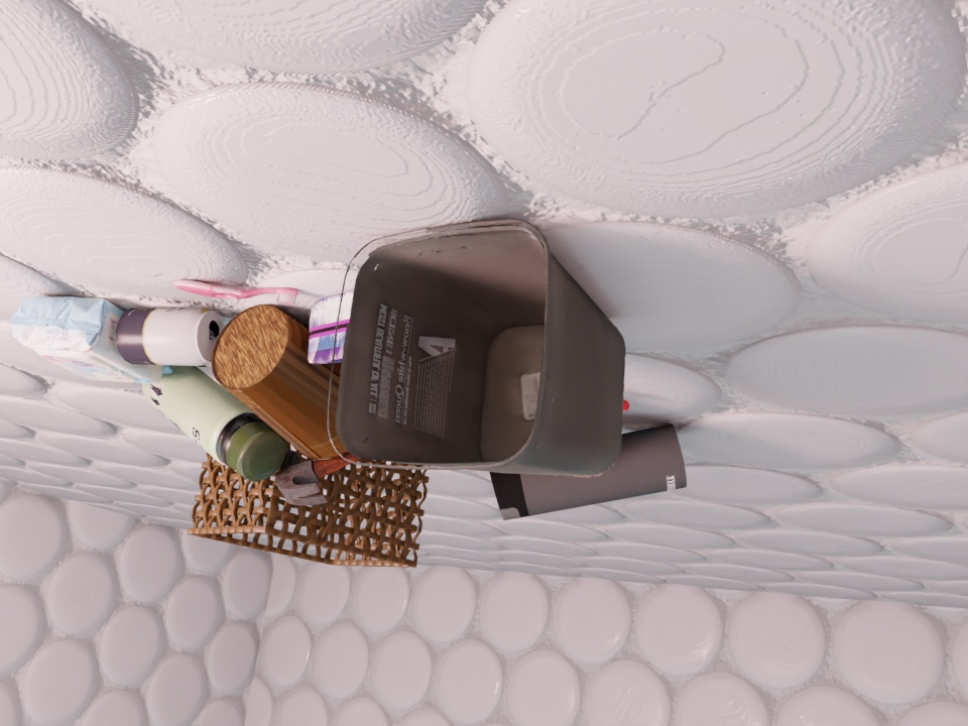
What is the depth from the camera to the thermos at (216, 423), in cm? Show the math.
Edge pixels: (161, 374), (276, 472)
Actual size across the line of sight ≈ 18.7 cm
Apparent size = √((276 − 161)² + (472 − 374)²) = 151 px
Focal length ≈ 930 px
Distance = focal length × actual size / apparent size = 930 × 18.7 / 151 = 115.2 cm
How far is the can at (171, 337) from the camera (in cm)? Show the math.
Edge pixels: (115, 334), (218, 338)
Actual size across the line of sight ≈ 11.5 cm
Apparent size = √((218 − 115)² + (338 − 334)²) = 103 px
Distance = focal length × actual size / apparent size = 930 × 11.5 / 103 = 103.8 cm
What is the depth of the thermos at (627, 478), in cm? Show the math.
Edge pixels: (493, 491), (682, 454)
Actual size across the line of sight ≈ 24.8 cm
Apparent size = √((682 − 493)² + (491 − 454)²) = 193 px
Distance = focal length × actual size / apparent size = 930 × 24.8 / 193 = 119.5 cm
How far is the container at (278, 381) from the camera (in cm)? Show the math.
Edge pixels: (217, 339), (347, 451)
Actual size across the line of sight ≈ 19.1 cm
Apparent size = √((347 − 217)² + (451 − 339)²) = 172 px
Distance = focal length × actual size / apparent size = 930 × 19.1 / 172 = 103.3 cm
